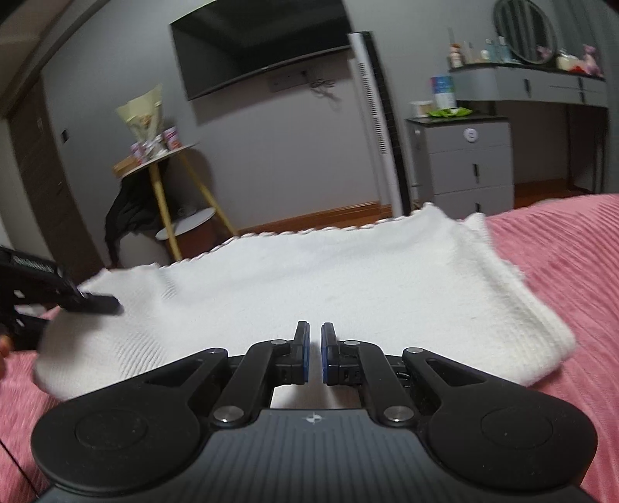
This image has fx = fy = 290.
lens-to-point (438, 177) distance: 1.07m
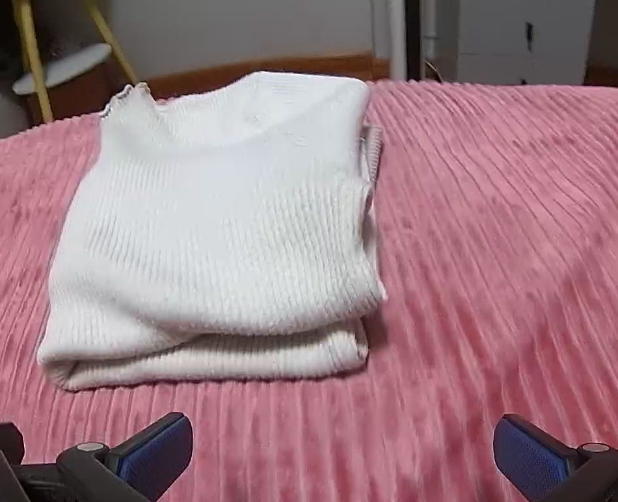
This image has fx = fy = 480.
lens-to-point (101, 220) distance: 0.25m
